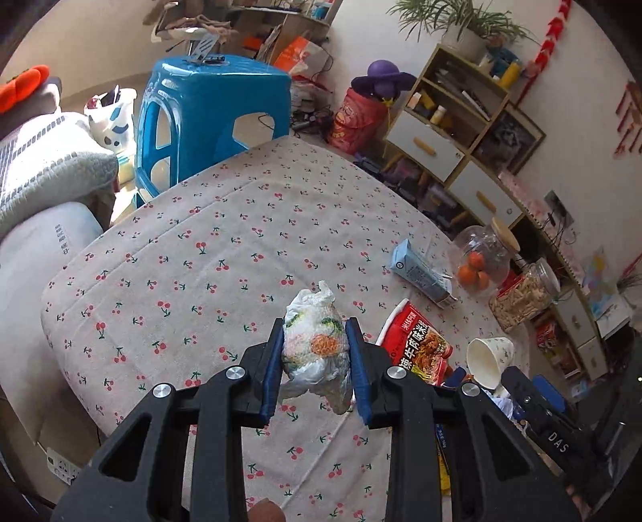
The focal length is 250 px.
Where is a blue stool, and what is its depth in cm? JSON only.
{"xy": [204, 98], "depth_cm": 33.4}
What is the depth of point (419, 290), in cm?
35.8
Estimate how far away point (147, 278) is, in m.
0.222
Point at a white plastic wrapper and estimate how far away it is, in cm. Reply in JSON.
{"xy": [315, 355], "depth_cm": 9.1}
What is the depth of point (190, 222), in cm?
28.6
